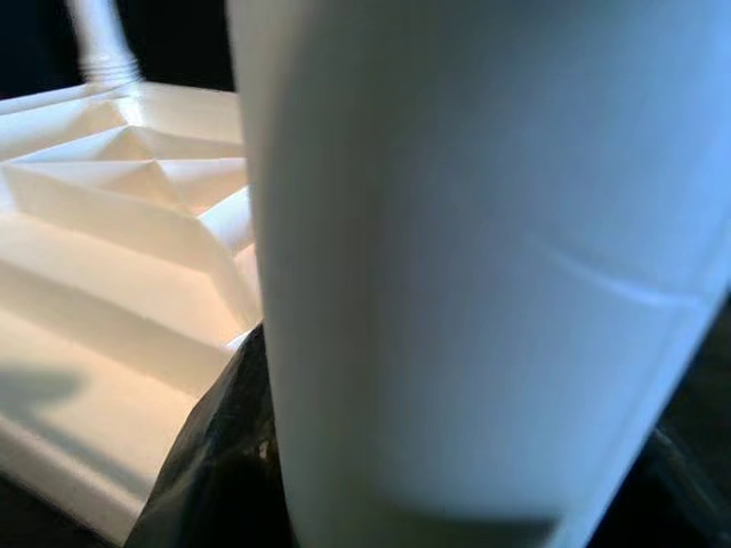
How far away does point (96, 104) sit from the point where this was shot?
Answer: 43.3 centimeters
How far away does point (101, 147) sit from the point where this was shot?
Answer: 33.8 centimeters
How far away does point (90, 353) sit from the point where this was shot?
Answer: 17.0 centimeters
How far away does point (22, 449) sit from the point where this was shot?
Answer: 13.2 centimeters
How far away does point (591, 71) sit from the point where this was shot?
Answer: 4.1 centimeters
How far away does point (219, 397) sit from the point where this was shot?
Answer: 6.5 centimeters
